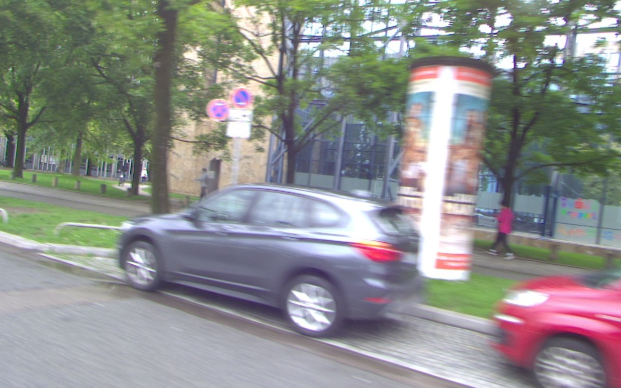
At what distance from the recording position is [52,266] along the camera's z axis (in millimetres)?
9257

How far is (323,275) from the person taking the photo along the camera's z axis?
5490 millimetres

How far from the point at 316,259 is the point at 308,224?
1.31 feet

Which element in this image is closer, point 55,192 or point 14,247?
point 14,247

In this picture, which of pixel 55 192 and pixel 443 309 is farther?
pixel 55 192

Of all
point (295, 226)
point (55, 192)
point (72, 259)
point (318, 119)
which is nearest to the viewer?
point (295, 226)

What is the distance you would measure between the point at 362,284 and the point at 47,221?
9.25m

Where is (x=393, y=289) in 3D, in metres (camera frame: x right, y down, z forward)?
(0.89, 0.98, 5.26)

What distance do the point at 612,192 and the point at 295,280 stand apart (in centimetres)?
2774

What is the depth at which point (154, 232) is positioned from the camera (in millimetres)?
6622

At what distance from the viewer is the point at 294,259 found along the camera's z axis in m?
5.51

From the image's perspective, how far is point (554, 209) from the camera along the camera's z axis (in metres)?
23.7

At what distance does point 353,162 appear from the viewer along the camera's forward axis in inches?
1220

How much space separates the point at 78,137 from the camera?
1386 inches

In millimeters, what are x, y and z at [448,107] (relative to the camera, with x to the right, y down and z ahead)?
(2363, -1419, 8517)

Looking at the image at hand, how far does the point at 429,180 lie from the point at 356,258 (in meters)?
3.83

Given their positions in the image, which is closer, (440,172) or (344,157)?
(440,172)

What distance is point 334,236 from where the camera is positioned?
5.44m

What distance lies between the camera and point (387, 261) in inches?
204

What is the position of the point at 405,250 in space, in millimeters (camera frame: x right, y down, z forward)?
(1033, 590, 5404)

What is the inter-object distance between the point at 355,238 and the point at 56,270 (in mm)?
6604

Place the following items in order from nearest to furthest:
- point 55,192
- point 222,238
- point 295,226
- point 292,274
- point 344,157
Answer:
point 292,274, point 222,238, point 295,226, point 55,192, point 344,157

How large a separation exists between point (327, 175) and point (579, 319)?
2557 cm
